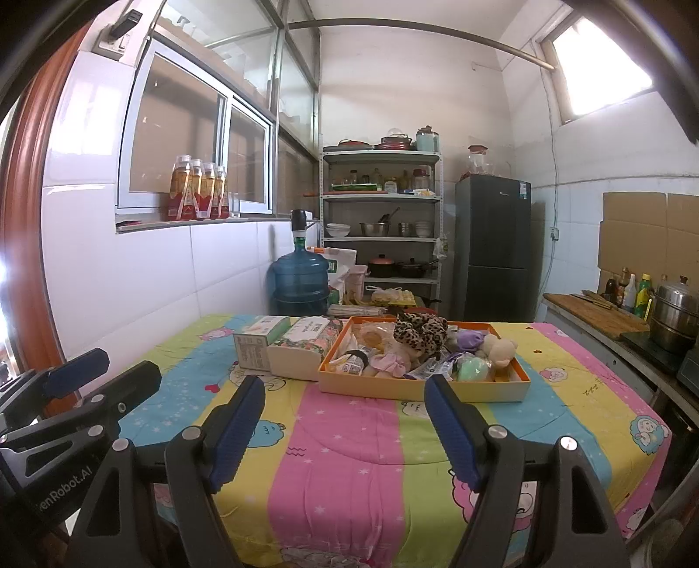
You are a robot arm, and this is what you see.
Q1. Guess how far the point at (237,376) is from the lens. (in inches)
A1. That's 15.6 in.

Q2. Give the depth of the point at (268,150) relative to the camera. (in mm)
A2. Maybe 1285 mm.

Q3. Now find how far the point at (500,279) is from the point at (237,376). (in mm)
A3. About 2101 mm apart.

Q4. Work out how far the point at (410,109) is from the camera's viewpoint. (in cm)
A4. Looks like 204.7 cm.

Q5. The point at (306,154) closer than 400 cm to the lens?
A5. yes

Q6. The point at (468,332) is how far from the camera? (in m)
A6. Looks like 0.409 m.

